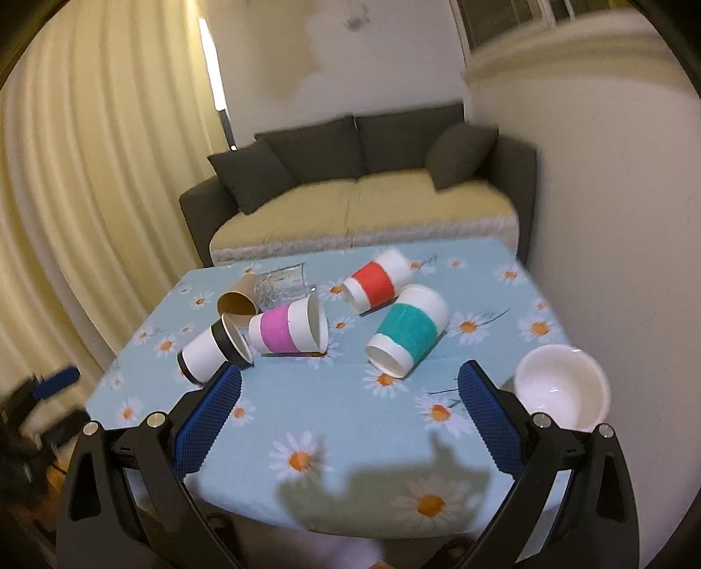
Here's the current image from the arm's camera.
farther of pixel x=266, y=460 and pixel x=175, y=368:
pixel x=175, y=368
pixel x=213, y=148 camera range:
134.0cm
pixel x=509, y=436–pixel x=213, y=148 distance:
180.0cm
